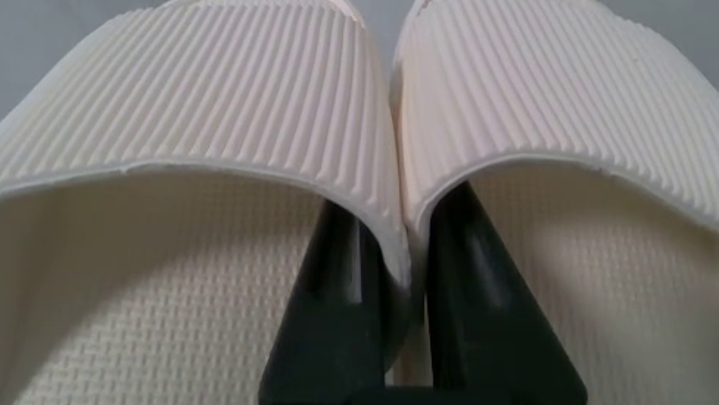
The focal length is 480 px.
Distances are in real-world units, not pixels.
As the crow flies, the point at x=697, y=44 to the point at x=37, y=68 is fifty-two inches.
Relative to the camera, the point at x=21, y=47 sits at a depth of forty-six inches.
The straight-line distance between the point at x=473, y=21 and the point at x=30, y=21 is fifty-six inches.
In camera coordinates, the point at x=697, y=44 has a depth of nine inches.
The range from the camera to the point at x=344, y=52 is five inches.
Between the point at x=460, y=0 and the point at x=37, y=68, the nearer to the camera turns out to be the point at x=460, y=0.
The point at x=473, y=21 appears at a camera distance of five inches.
